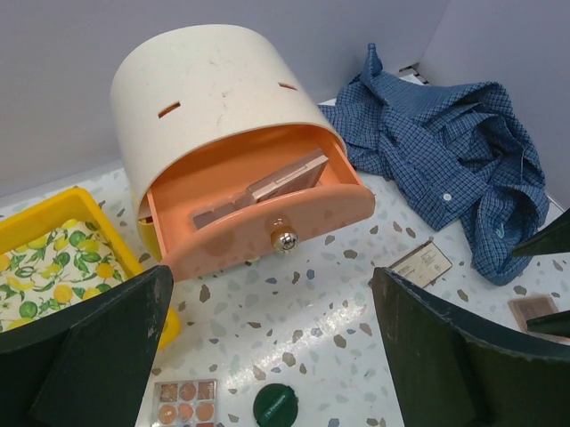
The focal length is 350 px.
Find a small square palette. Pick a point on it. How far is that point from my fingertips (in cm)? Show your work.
Where the fingertips would meet: pixel (271, 273), depth ≈ 14.8 cm
Small square palette: pixel (184, 404), depth ≈ 38.9 cm
Ahead = object depth − fingertip depth = 38.9 − 14.8 = 24.1 cm
Right of the fingertips ≈ -11.1 cm
Down from the fingertips ≈ 18.8 cm
Distance = √(ahead² + right² + down²) = √(24.1² + (-11.1)² + 18.8²) = 32.5 cm
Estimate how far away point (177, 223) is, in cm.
31.3
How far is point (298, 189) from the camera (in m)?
0.279
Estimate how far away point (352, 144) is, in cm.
62.6
